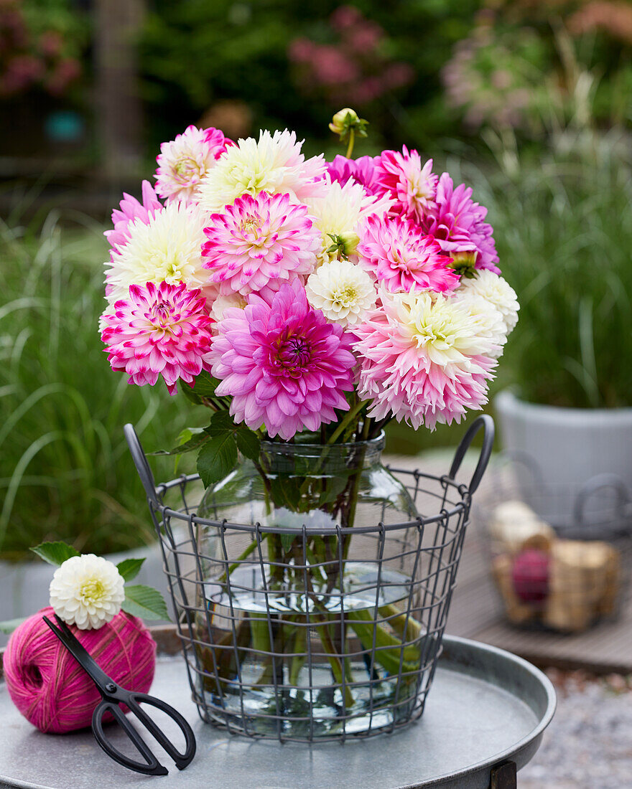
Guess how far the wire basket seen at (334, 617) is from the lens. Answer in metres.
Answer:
About 1.235 m.
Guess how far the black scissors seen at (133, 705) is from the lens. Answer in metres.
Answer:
About 1.209 m.
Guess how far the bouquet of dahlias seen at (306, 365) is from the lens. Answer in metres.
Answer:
About 1.129 m.
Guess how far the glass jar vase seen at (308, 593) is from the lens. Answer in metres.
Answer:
About 1.194 m.
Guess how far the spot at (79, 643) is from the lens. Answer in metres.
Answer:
About 1.240 m.
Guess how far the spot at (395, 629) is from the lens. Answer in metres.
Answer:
About 1.256 m.
